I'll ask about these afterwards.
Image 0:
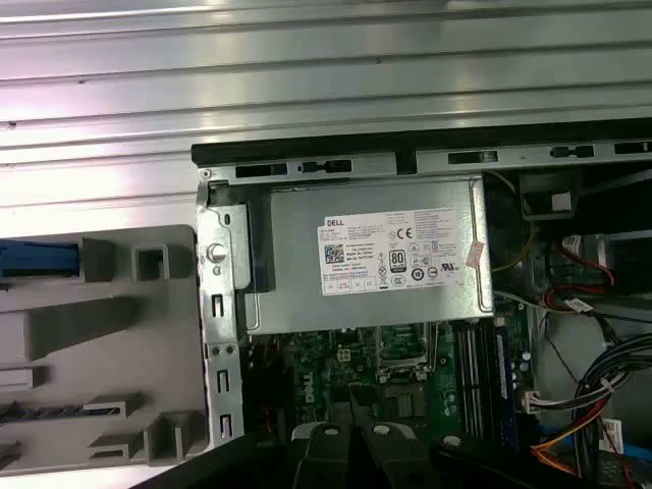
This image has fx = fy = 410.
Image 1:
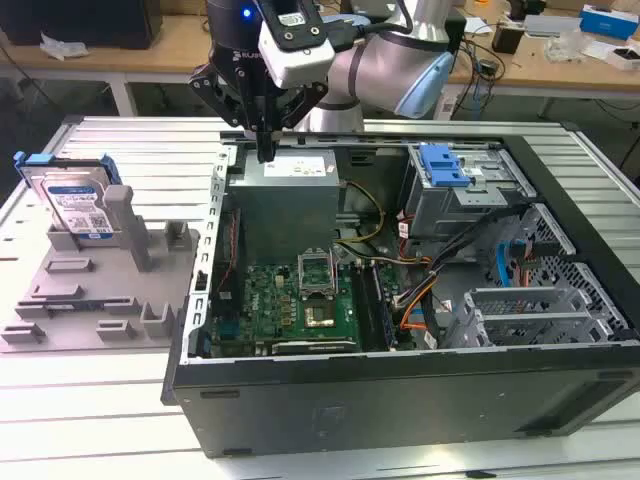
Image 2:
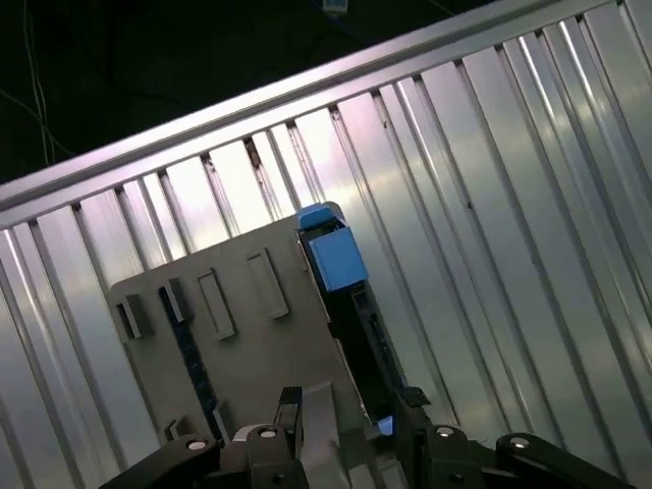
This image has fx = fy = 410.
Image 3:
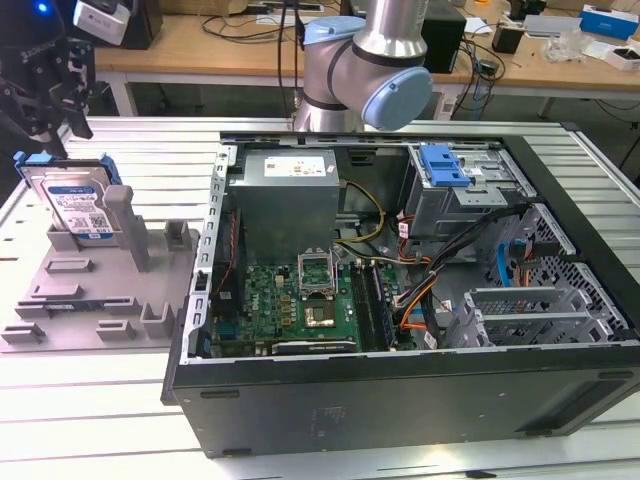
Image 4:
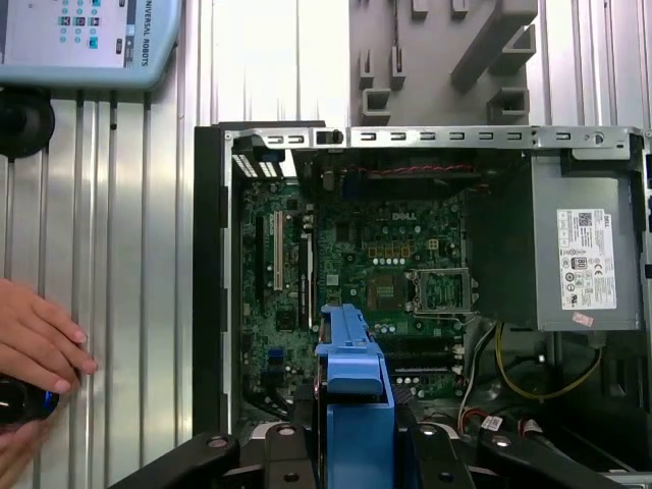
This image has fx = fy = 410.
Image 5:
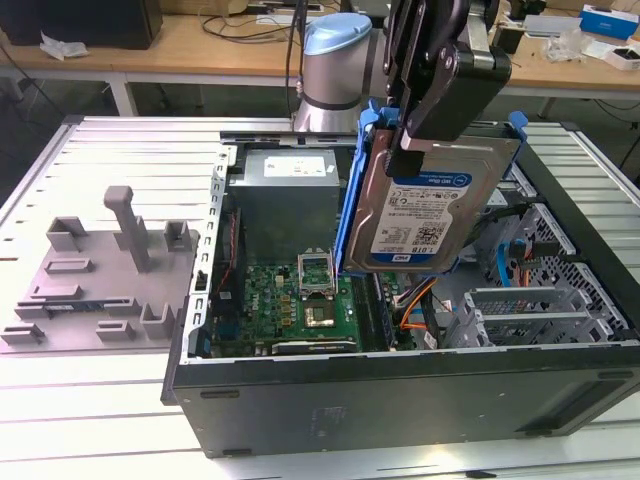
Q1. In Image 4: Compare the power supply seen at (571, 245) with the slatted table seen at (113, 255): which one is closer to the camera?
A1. The power supply.

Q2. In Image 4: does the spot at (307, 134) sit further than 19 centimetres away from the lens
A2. Yes.

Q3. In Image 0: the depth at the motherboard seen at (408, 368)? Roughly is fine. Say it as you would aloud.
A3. Thirty-five centimetres.

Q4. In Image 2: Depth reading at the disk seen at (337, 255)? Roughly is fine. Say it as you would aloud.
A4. Nineteen centimetres.

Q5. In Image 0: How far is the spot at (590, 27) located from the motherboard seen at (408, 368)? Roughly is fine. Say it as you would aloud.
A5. Thirty-eight centimetres.

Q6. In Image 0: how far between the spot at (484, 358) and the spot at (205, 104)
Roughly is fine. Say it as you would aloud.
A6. Thirty-five centimetres.

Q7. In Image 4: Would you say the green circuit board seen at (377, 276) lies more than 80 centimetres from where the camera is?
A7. No.

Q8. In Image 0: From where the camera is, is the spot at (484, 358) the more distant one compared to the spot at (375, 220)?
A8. Yes.

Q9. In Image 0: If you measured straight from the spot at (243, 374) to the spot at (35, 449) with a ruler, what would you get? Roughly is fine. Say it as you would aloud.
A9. Twenty-nine centimetres.

